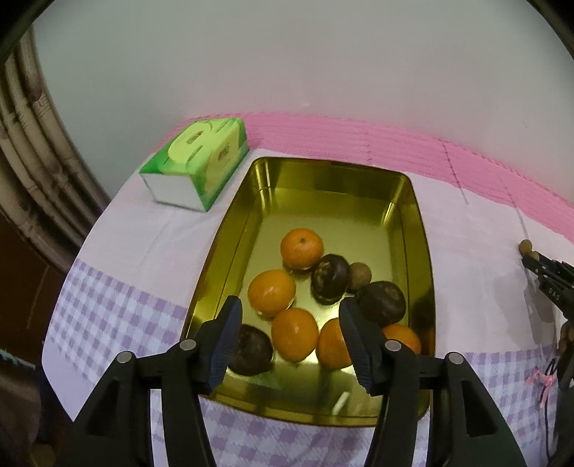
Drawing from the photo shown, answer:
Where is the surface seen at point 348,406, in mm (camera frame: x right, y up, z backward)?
(49, -136, -135)

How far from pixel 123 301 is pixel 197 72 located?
443 mm

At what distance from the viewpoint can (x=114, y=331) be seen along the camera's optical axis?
0.174 meters

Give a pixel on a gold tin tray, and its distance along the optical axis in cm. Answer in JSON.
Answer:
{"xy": [230, 247], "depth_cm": 20.9}

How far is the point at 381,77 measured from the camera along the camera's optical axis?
0.986 ft

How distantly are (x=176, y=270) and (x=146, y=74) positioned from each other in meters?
0.490

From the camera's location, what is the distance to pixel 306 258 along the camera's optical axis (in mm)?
193

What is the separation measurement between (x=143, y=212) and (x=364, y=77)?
1.378 ft

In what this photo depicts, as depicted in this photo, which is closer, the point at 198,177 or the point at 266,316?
the point at 266,316

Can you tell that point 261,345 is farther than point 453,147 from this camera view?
No

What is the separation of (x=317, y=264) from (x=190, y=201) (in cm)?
17.1

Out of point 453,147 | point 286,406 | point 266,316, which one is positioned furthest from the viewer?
point 453,147

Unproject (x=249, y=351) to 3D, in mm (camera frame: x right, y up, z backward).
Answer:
(-27, -84, -144)

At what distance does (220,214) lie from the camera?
0.844 feet

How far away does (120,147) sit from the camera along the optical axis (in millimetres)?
560

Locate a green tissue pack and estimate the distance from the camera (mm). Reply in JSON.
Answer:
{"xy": [197, 167], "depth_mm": 227}

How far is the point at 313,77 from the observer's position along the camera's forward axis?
13.23 inches

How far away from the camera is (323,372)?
155mm

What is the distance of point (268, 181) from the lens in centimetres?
26.8
